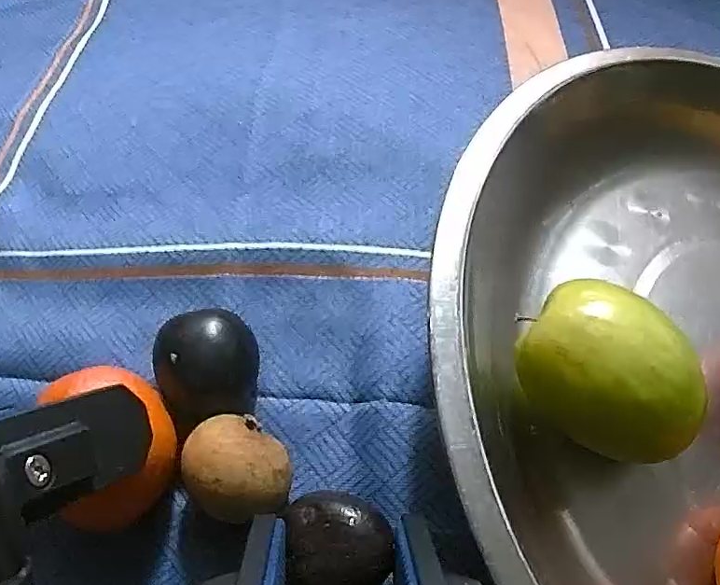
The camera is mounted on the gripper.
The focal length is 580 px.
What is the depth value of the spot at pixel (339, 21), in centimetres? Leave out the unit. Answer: 22.4
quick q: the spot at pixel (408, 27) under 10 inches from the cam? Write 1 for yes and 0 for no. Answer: 1
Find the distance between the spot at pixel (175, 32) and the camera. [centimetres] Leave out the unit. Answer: 22.9
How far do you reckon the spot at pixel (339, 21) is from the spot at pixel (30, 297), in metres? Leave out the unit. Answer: 0.162
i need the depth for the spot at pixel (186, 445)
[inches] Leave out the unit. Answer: 4.9
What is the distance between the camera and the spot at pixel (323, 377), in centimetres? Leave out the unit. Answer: 15.1
